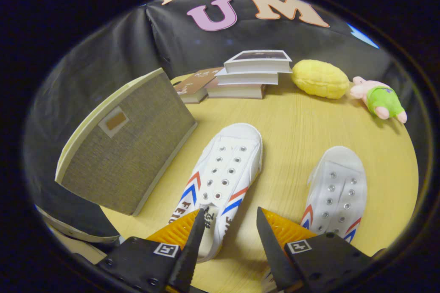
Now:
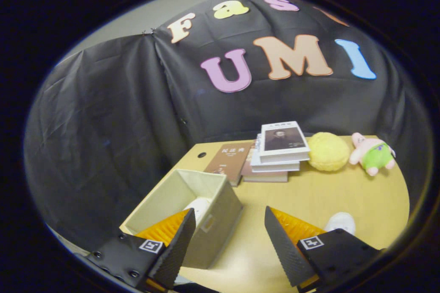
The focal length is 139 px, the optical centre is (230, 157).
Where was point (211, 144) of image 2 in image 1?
[189, 74]
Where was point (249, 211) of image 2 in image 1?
[204, 129]
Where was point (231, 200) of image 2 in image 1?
[171, 103]
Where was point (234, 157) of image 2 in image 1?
[204, 77]
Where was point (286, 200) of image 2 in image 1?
[255, 118]
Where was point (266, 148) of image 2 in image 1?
[237, 58]
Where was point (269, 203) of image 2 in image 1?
[231, 120]
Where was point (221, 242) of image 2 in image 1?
[156, 166]
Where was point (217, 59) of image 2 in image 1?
[203, 6]
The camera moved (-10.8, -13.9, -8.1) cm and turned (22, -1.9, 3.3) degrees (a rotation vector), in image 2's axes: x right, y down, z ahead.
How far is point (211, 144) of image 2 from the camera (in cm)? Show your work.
In image 1: (189, 74)
Lens distortion: too large to triangulate
Depth by eye ≈ 88.5 cm
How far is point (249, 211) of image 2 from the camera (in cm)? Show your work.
In image 1: (204, 129)
Lens distortion: too large to triangulate
Depth by eye ≈ 39.2 cm
